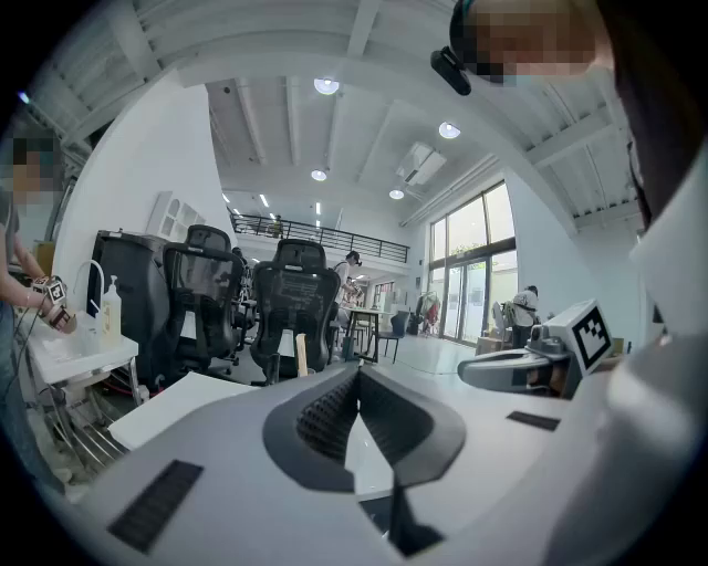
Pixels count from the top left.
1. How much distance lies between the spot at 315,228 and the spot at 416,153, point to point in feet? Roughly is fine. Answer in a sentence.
The actual distance between the spot at 315,228 and the spot at 416,153 is close to 14 feet.
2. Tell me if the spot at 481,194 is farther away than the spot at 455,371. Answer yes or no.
yes
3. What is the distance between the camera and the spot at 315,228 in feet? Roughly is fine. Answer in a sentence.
Judging by eye, the spot at 315,228 is 20 feet from the camera.
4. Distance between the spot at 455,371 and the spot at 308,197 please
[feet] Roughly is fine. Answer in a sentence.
Measured in 3D, the distance from the spot at 455,371 to the spot at 308,197 is 22 feet.
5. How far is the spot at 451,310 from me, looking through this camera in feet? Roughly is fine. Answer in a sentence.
The spot at 451,310 appears at a camera distance of 15 feet.
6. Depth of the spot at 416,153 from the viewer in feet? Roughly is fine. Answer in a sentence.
The spot at 416,153 has a depth from the camera of 13 feet.
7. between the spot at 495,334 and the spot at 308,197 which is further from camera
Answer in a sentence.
Ranking the spot at 495,334 and the spot at 308,197 by depth, the farther comes out as the spot at 308,197.
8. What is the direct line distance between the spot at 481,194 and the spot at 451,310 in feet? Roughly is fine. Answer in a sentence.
Taking depth into account, the spot at 481,194 and the spot at 451,310 are 12 feet apart.
